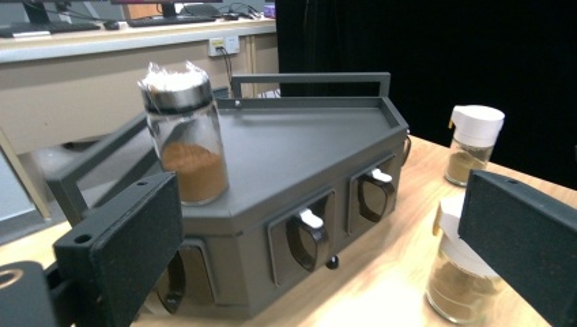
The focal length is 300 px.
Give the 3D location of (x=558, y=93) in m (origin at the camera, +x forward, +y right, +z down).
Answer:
(0.676, 0.621, -0.163)

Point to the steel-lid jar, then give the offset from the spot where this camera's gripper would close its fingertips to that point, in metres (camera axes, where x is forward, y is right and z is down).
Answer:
(184, 139), offset (0.120, -0.092, -0.027)

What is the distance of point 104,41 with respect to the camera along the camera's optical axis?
1.317m

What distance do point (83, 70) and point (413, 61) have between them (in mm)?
1429

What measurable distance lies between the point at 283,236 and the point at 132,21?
1778 millimetres

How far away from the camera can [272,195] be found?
243 millimetres

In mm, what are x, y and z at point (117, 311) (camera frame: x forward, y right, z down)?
(64, -37, 32)

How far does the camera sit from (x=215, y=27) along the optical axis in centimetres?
156.5

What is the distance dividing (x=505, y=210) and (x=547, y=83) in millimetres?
851

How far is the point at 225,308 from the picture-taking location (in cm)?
27.9

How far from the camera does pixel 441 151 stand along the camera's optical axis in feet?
1.945

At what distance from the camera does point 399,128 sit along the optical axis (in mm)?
335

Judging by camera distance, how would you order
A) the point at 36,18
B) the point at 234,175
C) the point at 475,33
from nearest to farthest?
the point at 234,175
the point at 475,33
the point at 36,18

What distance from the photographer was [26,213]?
1.415 metres

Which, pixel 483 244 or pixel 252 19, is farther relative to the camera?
pixel 252 19

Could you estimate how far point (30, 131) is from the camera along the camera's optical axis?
4.403 ft

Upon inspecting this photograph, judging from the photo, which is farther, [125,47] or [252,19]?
[252,19]

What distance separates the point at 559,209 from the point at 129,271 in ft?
0.333
